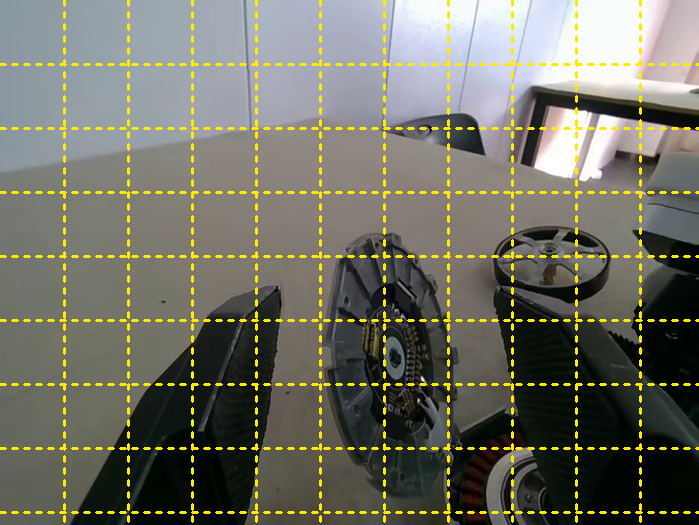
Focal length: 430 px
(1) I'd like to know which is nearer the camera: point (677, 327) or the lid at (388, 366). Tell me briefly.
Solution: The lid at (388, 366).
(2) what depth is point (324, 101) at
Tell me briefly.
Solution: 863 millimetres from the camera.
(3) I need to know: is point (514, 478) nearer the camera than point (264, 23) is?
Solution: yes
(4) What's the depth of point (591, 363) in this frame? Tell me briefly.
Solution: The camera is 66 millimetres from point (591, 363).
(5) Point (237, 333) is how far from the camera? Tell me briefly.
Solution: Looks like 75 millimetres.
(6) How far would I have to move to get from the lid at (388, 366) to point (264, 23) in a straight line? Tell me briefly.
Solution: ~734 millimetres
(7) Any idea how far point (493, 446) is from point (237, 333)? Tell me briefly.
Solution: roughly 141 millimetres
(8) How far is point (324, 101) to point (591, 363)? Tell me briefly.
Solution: approx 875 millimetres
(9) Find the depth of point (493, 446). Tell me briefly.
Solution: About 174 millimetres.
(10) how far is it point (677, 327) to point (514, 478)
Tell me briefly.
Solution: Roughly 90 millimetres.
